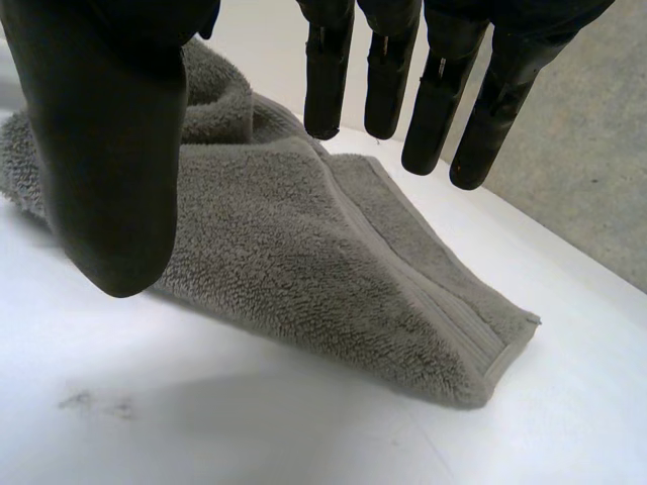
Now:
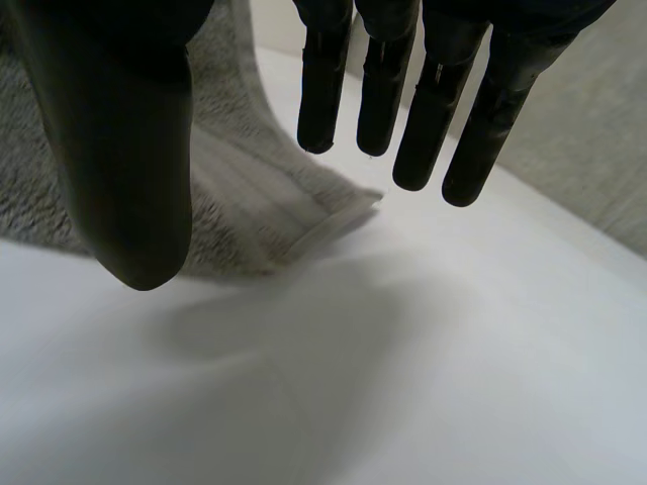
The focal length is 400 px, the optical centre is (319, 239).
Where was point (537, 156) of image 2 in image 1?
[620, 243]
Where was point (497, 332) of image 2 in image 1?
[601, 432]
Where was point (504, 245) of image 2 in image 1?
[596, 340]
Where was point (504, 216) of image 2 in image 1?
[592, 308]
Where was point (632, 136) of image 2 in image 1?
out of view
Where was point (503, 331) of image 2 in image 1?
[606, 431]
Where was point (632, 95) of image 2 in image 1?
out of view
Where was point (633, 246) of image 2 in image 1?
out of view
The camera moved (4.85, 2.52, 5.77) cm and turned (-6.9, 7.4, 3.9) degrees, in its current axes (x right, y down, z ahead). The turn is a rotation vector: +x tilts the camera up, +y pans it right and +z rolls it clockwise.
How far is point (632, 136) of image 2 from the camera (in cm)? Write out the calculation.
Same point in image 1: out of view, so can't triangulate
Depth: about 48.8 cm
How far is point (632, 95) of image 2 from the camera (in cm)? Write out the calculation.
Same point in image 1: out of view, so can't triangulate
Depth: about 48.5 cm
